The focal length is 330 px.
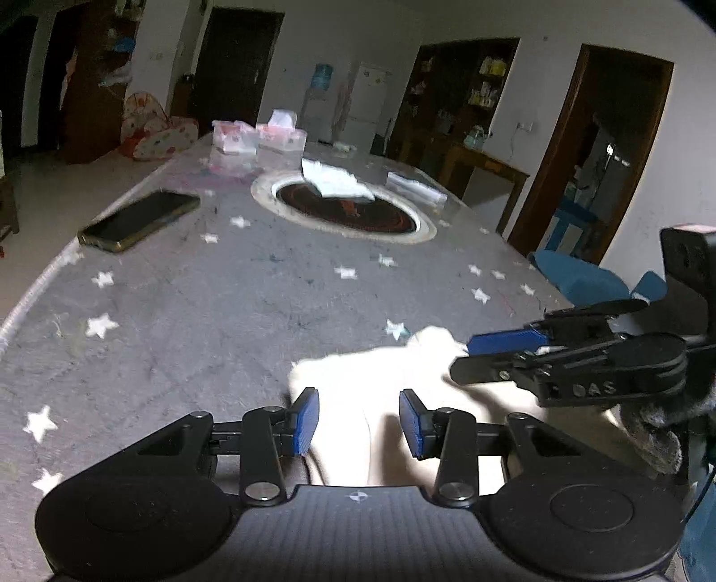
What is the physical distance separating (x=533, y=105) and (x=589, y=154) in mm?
1286

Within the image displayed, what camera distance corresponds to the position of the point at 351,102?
3.80 meters

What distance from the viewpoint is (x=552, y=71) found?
1808 mm

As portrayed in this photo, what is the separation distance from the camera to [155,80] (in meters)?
2.56

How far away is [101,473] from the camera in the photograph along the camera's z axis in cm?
5.0

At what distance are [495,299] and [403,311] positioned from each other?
15.3cm

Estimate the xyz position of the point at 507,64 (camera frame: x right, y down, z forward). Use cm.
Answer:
(143.4, -243.2, 231.1)

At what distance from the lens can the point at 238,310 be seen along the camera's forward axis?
245mm

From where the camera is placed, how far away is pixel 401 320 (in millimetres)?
295

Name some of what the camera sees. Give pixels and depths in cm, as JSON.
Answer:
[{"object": "white fridge", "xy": [367, 108], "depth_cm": 390.6}, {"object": "grey star-patterned table", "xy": [224, 291], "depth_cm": 25.8}, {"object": "cream garment", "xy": [358, 381], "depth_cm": 20.8}, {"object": "dark phone", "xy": [139, 220], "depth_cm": 29.8}]

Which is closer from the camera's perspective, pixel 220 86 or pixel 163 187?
pixel 163 187

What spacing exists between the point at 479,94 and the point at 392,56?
6.154ft

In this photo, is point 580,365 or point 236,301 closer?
point 580,365

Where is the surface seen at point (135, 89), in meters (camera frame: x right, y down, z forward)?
(-2.609, -2.617, 2.508)

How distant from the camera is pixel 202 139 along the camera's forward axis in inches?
29.11

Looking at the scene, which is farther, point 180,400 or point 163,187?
point 163,187

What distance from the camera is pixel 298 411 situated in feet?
0.37

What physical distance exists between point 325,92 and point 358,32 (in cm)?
107.2
